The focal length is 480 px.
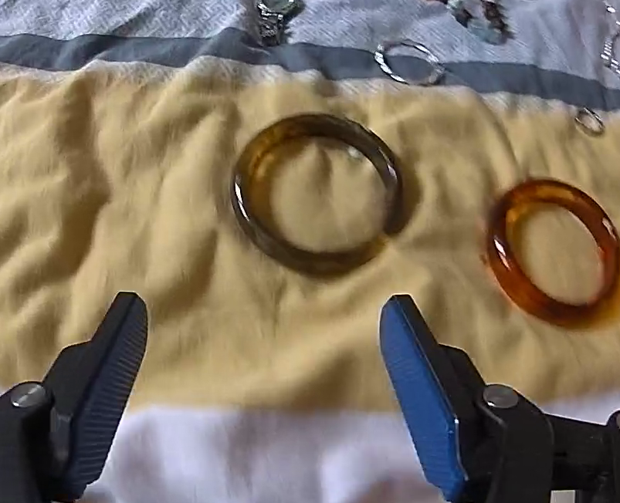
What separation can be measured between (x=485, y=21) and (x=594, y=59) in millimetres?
93

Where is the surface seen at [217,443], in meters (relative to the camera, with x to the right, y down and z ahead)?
(-0.030, 0.068, 0.155)

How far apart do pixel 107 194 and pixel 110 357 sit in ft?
0.44

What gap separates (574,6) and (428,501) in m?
0.37

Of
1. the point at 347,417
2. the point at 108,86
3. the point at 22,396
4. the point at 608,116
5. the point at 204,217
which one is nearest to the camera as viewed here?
the point at 22,396

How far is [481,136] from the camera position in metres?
0.23

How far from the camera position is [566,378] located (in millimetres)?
181

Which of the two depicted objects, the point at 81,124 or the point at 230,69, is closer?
the point at 81,124

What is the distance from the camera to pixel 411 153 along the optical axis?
225 mm

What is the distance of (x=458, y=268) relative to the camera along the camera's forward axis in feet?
0.65

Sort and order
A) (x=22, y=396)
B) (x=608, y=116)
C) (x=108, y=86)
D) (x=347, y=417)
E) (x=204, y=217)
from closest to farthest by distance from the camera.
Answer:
(x=22, y=396) < (x=347, y=417) < (x=204, y=217) < (x=108, y=86) < (x=608, y=116)

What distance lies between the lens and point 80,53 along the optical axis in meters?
0.23

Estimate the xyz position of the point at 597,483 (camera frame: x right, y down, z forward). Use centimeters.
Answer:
(5.1, 4.2, 6.5)

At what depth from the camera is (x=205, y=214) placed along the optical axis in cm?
19.9

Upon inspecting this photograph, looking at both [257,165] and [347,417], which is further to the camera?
[257,165]

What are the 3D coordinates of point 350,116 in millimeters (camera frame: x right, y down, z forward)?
(21, -67, 231)

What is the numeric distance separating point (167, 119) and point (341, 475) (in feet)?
0.57

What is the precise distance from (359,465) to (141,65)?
0.715 feet

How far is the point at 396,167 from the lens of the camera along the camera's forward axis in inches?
8.31

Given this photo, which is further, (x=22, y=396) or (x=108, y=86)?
(x=108, y=86)

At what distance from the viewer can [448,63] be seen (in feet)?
0.85

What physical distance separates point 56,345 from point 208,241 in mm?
77

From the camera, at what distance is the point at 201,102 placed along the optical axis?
222 mm
